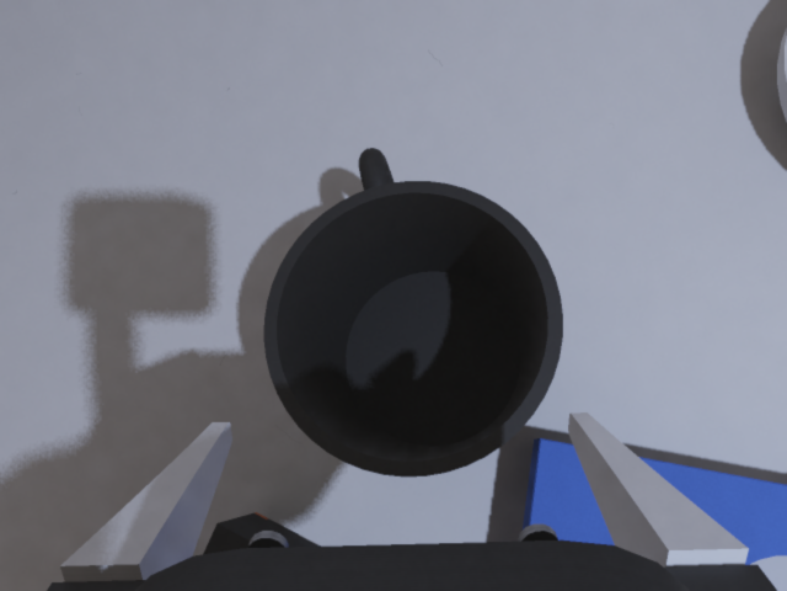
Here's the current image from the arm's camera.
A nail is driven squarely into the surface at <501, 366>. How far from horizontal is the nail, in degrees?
90
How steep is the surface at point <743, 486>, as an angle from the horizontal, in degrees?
0
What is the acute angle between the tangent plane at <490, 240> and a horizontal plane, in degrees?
87
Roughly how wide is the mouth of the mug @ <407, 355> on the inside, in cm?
8.3
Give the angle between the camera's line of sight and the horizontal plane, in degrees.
72
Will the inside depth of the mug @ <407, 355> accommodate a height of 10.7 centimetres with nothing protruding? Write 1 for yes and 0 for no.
0
